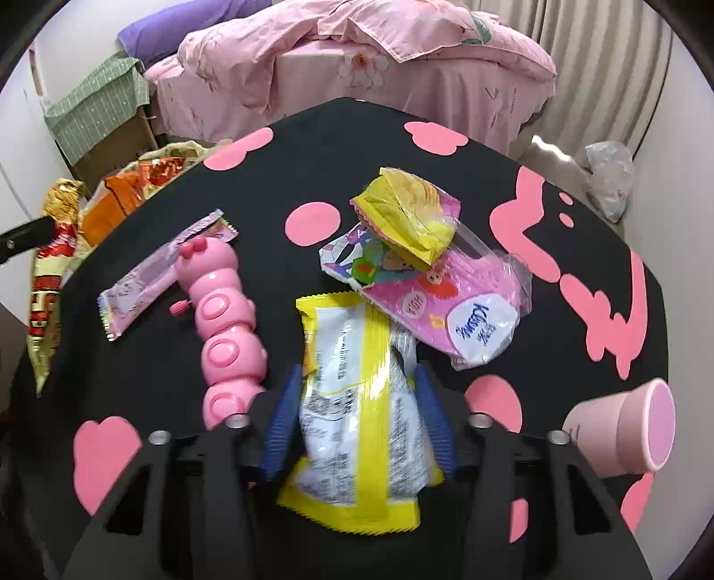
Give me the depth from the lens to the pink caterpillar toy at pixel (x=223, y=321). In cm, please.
Close to 12.4 cm.
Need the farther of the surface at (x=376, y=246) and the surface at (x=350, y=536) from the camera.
The surface at (x=376, y=246), it's more distant.
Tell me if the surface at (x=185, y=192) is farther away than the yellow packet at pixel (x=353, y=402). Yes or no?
Yes
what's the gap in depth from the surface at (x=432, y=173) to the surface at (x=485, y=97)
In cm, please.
Around 11.4 cm, I think.
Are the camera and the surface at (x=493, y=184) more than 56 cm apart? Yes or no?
No
